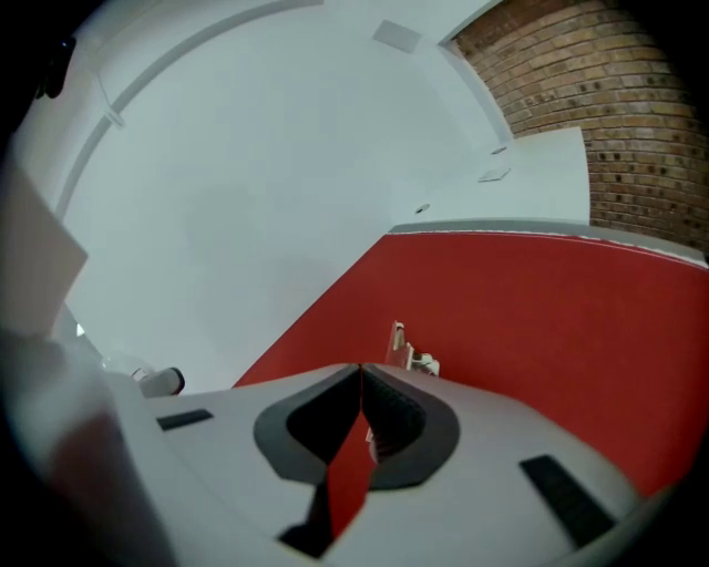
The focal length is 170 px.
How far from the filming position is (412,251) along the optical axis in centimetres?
43.7

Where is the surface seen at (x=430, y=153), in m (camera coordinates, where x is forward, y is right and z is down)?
(0.643, 0.342, -0.611)

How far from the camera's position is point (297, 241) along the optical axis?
57.5cm

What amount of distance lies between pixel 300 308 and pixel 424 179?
2.559 feet

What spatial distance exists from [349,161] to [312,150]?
5.58 inches

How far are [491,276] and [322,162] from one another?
24.62 inches

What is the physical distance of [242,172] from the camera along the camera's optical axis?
448 mm

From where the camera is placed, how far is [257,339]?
602 millimetres

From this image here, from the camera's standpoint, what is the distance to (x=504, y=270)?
212 millimetres

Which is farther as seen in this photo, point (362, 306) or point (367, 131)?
point (367, 131)

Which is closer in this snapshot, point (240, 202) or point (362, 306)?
point (362, 306)

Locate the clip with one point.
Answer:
[404, 348]

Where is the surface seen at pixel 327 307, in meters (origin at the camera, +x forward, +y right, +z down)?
(0.542, -0.101, 0.083)

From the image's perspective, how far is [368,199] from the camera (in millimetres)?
616

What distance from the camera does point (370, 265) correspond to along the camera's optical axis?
0.554m

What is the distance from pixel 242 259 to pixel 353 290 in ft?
1.352

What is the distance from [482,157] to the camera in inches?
22.85

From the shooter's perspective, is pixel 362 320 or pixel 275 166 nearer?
pixel 362 320
